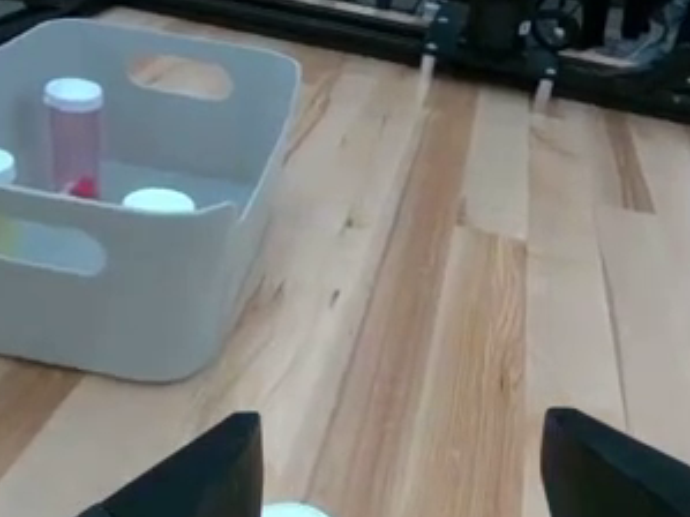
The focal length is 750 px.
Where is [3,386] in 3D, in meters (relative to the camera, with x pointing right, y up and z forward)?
(-0.134, -0.050, 0.288)

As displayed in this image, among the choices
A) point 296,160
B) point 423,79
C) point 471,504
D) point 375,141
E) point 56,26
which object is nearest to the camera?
point 471,504

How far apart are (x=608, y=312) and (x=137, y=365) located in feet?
0.819

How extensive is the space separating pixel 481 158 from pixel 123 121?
255 millimetres

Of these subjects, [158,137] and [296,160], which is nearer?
[158,137]

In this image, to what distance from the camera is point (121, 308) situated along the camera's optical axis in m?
0.276

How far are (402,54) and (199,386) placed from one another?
501 mm

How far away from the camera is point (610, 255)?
18.00 inches

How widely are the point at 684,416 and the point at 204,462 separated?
30.8cm

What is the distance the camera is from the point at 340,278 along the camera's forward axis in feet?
1.277

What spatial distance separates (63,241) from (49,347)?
0.044m

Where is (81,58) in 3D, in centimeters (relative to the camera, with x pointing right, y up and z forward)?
(-14.6, 11.0, 42.3)

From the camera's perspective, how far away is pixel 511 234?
0.461 metres

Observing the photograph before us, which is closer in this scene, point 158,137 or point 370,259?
point 370,259

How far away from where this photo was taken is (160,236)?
0.256 metres

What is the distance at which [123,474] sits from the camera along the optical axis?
261mm

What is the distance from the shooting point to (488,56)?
701mm

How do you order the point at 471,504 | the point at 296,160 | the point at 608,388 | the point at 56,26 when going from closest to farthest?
the point at 471,504 → the point at 608,388 → the point at 56,26 → the point at 296,160

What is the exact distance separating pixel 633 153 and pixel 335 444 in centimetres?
43.3

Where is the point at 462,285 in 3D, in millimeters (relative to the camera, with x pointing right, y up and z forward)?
(63, -15, 403)

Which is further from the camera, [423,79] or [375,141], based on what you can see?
[423,79]

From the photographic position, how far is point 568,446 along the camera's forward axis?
0.307 ft

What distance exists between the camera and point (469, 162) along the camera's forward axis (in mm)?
547
